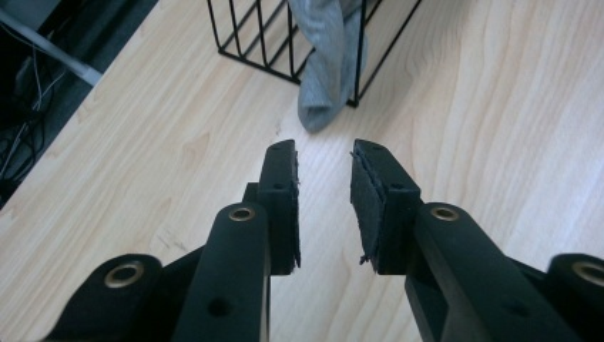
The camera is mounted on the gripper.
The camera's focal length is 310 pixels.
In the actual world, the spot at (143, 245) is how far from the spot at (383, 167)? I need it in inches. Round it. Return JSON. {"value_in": 10}
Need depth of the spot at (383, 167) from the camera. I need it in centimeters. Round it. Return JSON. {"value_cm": 9}
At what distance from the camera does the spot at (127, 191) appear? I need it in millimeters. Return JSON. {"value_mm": 288}
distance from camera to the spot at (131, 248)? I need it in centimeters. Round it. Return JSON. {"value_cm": 26}
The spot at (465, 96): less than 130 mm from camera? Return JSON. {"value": false}
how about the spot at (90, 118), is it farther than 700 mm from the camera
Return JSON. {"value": false}
